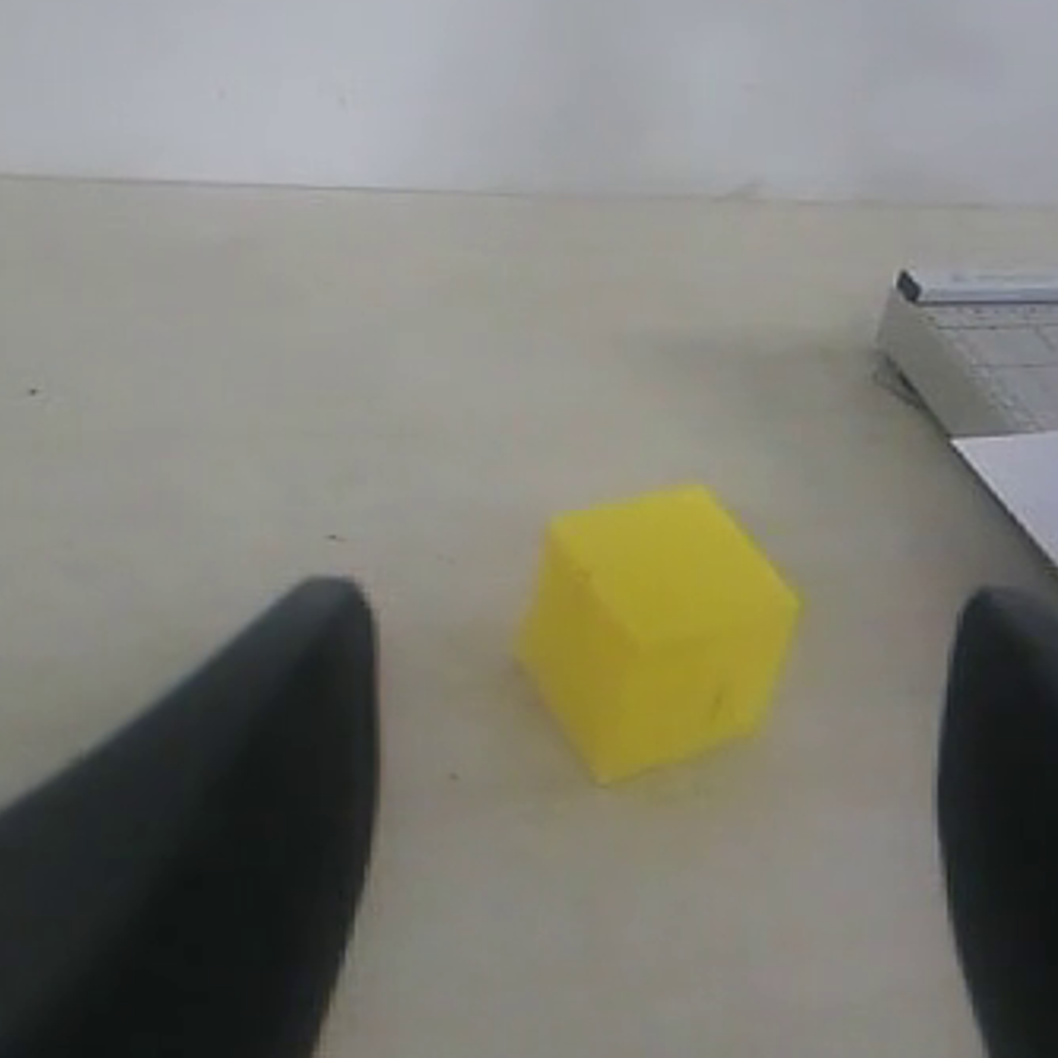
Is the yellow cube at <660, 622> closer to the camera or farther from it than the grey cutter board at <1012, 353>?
closer

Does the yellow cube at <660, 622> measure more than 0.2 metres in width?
nope

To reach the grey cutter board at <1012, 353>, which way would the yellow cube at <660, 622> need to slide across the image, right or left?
right

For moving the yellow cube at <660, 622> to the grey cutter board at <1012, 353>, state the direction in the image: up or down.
up

